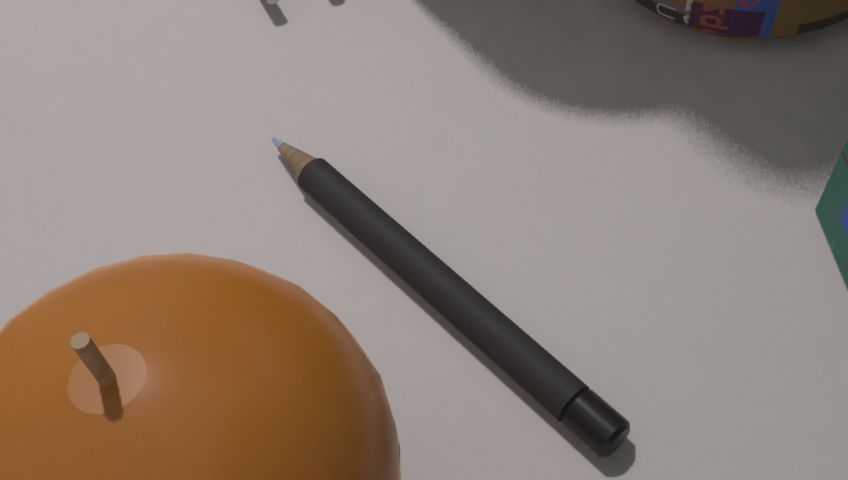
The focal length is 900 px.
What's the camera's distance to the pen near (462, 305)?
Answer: The pen near (462, 305) sits about 20.0 centimetres away.
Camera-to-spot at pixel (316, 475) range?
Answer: It's roughly 12.7 centimetres from the lens.
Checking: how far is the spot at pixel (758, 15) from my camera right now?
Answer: Depth: 24.5 centimetres.
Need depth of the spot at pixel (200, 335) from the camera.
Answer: Close to 13.0 centimetres.
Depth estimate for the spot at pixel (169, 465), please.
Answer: It's about 11.8 centimetres away.
